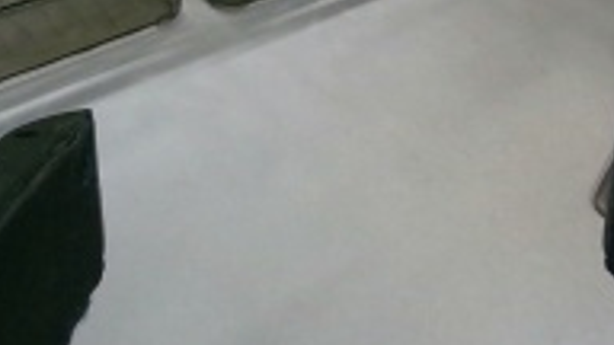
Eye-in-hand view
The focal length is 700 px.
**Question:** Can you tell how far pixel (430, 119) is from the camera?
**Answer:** It's about 27.0 cm away.

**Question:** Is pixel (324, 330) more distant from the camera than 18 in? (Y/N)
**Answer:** N.

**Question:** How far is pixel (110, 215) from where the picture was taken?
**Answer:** The camera is 21.5 cm from pixel (110, 215).

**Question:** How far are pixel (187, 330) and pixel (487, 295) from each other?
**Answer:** Approximately 9.4 cm.

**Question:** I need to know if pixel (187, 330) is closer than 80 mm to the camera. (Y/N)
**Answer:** N.

